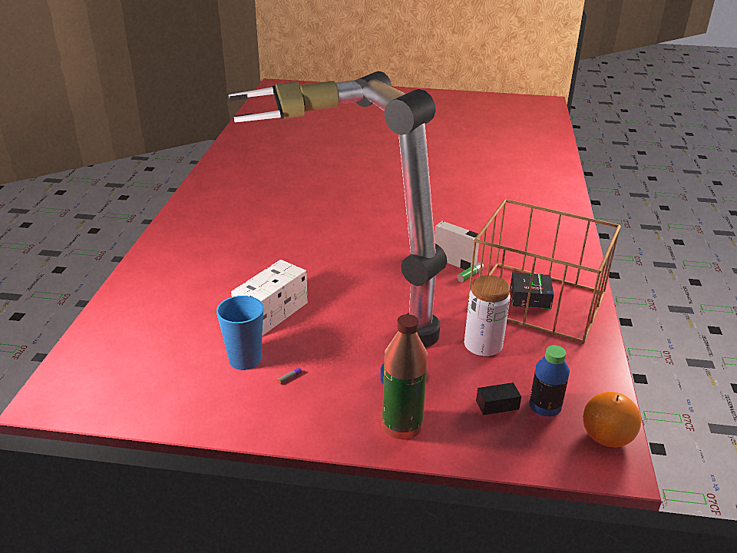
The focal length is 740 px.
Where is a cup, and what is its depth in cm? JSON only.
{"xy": [242, 333], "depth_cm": 120.1}
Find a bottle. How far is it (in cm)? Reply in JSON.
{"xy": [550, 382], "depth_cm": 113.5}
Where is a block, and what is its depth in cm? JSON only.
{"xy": [498, 399], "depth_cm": 116.4}
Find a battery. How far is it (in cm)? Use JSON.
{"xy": [289, 375], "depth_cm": 123.2}
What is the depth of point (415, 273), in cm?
123.2
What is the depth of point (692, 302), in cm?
258.2
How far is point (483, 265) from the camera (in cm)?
151.3
